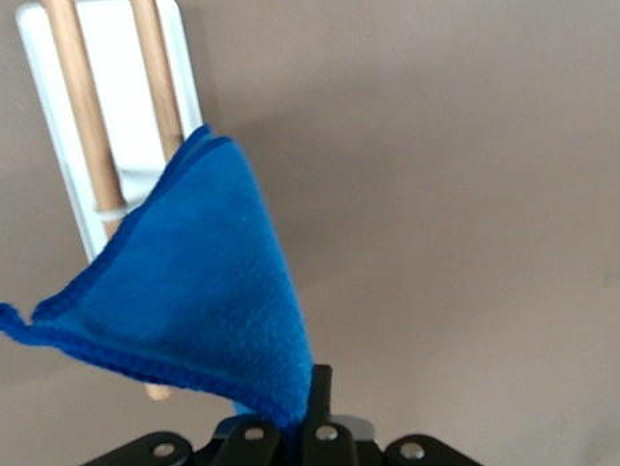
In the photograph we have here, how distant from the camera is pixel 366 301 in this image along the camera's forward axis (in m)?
0.511

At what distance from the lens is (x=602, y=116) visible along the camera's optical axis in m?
0.553

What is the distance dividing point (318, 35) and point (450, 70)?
0.135 meters

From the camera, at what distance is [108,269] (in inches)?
8.10

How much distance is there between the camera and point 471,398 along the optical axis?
59.2 centimetres

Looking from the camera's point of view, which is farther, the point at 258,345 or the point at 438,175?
the point at 438,175

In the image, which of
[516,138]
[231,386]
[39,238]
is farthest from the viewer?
[516,138]

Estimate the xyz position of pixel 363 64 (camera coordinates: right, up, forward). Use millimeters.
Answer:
(47, 148, 449)

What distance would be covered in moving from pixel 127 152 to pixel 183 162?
0.141m

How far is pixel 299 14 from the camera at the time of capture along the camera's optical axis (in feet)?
1.379

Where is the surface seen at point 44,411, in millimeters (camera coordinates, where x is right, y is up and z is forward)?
(-217, -146, 436)

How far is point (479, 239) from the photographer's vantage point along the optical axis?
0.539m

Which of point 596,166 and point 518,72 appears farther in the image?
point 596,166

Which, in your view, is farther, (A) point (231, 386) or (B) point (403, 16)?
(B) point (403, 16)

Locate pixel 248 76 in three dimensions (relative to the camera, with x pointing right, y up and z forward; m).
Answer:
(-0.050, 0.127, 0.420)

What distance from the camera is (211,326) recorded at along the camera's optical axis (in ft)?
0.591

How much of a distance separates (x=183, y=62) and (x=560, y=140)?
1.303ft

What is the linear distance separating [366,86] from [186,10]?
162 mm

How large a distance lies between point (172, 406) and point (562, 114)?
1.594ft

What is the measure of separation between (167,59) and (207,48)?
0.112 metres

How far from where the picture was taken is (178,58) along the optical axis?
15.47 inches

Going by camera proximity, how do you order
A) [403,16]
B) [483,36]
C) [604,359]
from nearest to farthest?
[403,16] < [483,36] < [604,359]

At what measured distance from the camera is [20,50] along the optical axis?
1.201 feet
